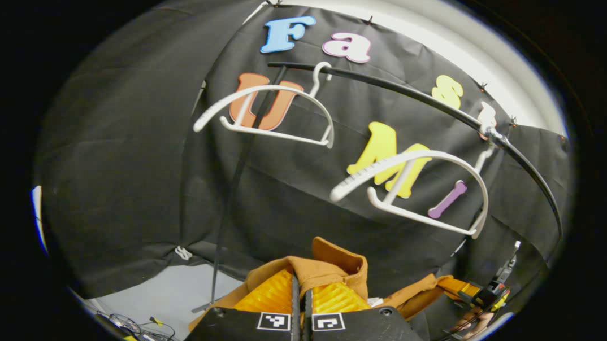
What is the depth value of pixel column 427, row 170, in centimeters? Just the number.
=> 61.6
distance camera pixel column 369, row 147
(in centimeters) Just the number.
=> 65.7
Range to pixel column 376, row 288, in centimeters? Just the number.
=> 77.1
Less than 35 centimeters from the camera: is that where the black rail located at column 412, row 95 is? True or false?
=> true
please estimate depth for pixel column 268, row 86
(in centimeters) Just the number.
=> 20.3
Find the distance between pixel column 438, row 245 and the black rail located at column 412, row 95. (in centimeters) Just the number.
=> 90.1
